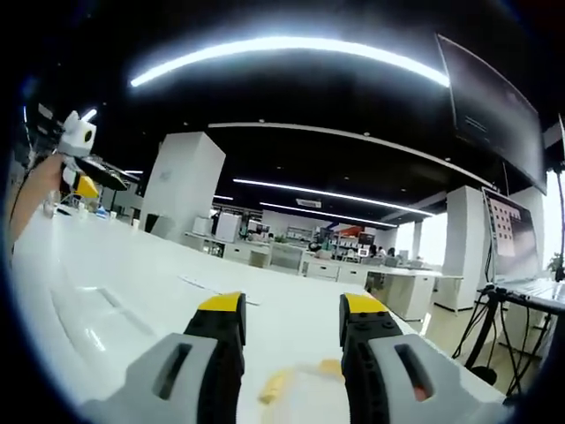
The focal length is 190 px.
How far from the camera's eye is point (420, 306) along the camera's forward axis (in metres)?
2.11

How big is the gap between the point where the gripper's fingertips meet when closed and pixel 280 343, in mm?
249

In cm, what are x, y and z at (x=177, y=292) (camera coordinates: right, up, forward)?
(-30.3, -20.4, 38.7)

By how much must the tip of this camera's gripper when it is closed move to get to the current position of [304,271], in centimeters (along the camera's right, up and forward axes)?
(13.8, -69.0, 224.8)

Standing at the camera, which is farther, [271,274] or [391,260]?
[391,260]

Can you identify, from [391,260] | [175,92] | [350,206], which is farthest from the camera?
[350,206]

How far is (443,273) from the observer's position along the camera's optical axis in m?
3.04

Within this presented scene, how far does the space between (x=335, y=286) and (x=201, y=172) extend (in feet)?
10.74

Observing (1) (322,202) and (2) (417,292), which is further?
(1) (322,202)

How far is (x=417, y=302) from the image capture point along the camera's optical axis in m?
2.13

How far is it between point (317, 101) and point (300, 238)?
137.38 inches

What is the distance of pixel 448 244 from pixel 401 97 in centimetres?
338.1

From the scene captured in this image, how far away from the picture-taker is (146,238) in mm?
956

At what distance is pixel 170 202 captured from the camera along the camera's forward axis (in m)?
2.76

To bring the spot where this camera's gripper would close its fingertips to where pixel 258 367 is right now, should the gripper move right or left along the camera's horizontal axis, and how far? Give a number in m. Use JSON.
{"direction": "left", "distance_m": 0.062}

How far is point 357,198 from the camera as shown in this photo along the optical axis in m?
4.87

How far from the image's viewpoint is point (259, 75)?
1814mm

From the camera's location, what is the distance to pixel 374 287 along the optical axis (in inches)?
136.47

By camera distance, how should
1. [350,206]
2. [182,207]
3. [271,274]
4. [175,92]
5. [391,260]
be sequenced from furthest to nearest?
1. [350,206]
2. [391,260]
3. [182,207]
4. [175,92]
5. [271,274]

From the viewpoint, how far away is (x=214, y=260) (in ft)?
3.33

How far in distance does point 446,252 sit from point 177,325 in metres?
4.77

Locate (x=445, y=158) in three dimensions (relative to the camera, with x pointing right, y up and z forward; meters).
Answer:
(2.655, 0.983, 2.322)

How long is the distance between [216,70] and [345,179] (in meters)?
3.48

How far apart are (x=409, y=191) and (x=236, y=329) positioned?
15.919 feet

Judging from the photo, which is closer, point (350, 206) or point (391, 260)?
point (391, 260)

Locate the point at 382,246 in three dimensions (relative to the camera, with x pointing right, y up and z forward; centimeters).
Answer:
(254.4, -87.8, 480.1)

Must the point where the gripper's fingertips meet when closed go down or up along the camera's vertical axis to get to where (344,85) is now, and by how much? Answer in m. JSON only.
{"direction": "up", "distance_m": 1.602}
